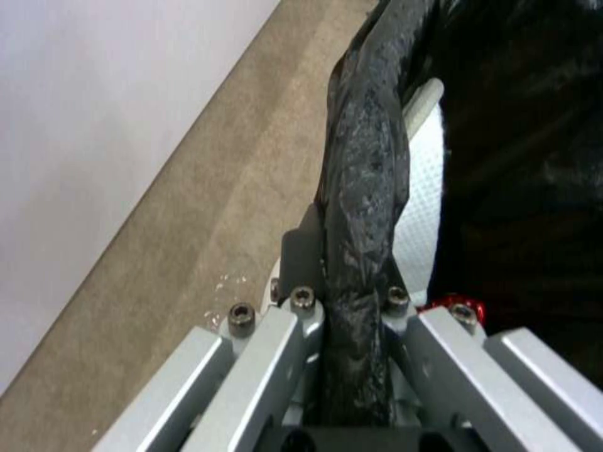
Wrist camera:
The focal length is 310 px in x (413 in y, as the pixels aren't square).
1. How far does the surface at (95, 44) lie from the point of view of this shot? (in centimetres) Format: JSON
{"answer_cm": 37}
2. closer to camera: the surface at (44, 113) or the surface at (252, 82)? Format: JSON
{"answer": "surface at (44, 113)"}
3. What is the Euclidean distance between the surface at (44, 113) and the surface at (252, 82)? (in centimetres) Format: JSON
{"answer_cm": 54}
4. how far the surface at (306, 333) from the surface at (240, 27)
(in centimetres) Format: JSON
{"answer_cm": 79}
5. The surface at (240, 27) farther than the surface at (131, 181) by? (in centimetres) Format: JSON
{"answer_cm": 23}
